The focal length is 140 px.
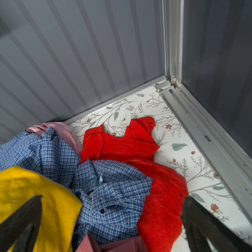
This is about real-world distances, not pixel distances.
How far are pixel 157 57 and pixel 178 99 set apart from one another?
14.1 centimetres

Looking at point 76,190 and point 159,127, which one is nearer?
point 76,190

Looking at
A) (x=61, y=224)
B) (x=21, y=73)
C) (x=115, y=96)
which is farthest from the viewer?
(x=115, y=96)

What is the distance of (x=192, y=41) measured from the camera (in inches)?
13.78

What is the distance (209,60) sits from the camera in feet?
1.053

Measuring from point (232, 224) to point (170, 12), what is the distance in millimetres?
422

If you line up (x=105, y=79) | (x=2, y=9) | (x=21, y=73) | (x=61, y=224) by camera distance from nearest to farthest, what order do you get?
(x=61, y=224) → (x=2, y=9) → (x=21, y=73) → (x=105, y=79)

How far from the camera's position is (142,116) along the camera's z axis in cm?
40.9

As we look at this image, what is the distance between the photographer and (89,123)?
0.446 meters

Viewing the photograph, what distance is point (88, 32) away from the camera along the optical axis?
0.336 meters

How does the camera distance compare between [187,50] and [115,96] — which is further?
[115,96]

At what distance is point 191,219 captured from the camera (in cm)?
9.2

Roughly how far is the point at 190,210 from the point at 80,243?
21.2 centimetres

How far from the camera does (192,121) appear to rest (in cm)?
38.7

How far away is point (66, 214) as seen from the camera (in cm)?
22.3

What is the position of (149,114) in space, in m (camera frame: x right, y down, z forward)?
(0.062, -0.031, 0.406)

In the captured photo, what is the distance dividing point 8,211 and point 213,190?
0.328 m

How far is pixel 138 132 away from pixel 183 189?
0.156 m

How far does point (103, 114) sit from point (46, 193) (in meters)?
0.272

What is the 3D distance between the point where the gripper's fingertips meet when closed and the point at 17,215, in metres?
0.053

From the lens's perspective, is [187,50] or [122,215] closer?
[122,215]

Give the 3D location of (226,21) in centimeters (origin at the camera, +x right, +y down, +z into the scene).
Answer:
(16.3, -16.0, 24.5)

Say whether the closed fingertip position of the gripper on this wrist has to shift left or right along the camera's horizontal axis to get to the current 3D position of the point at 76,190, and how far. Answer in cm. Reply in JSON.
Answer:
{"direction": "left", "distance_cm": 8.4}

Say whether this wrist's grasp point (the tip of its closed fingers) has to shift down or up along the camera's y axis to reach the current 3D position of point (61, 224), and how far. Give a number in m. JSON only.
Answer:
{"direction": "down", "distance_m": 0.093}

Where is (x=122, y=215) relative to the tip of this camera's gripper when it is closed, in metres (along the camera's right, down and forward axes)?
(0.003, 0.077, 0.120)

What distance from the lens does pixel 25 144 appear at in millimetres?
303

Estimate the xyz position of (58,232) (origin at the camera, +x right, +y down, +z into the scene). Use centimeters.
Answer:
(-10.1, 14.8, 20.4)
